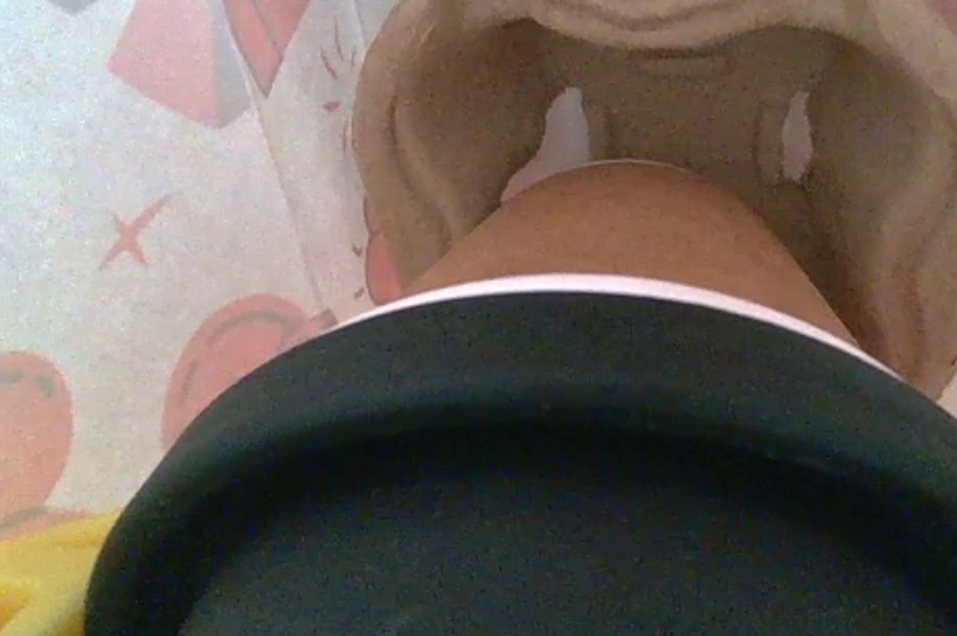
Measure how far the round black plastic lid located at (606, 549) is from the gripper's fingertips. 41 millimeters
